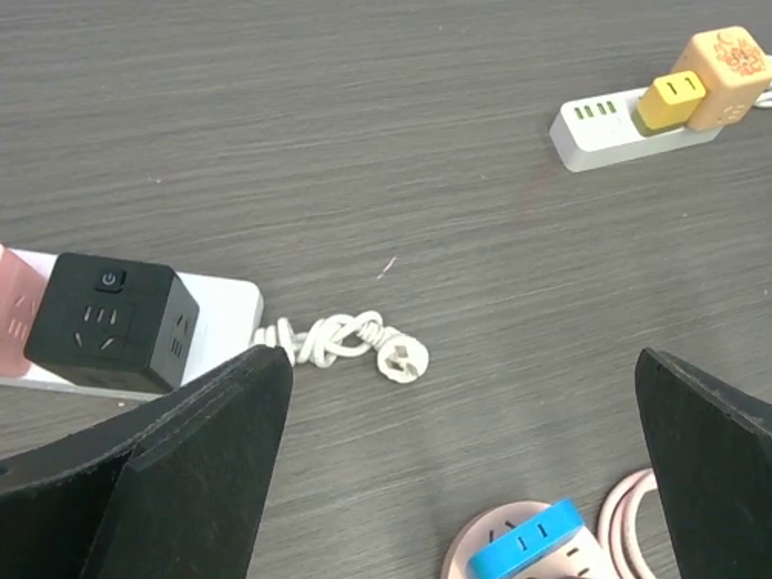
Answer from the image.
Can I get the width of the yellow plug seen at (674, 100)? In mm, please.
52 mm
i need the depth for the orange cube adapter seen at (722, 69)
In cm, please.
46 cm
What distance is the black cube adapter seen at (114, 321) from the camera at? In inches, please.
12 in
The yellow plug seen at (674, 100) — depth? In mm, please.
457 mm
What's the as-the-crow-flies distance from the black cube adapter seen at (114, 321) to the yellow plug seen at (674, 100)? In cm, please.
40 cm
